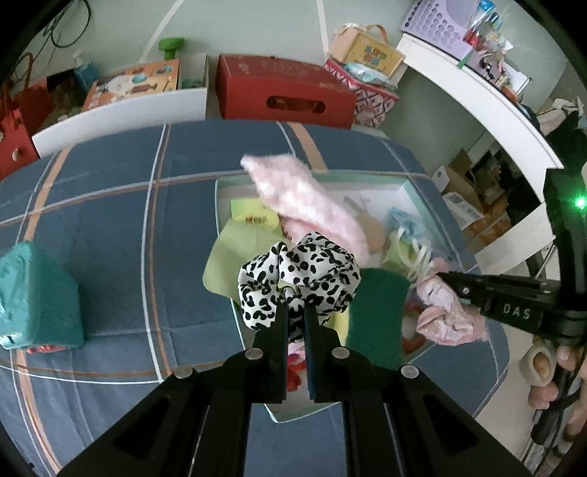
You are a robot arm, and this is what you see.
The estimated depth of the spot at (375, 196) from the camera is 12.4 inches.
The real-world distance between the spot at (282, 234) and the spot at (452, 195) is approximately 24.4 inches.
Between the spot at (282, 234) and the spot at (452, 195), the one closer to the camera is the spot at (282, 234).
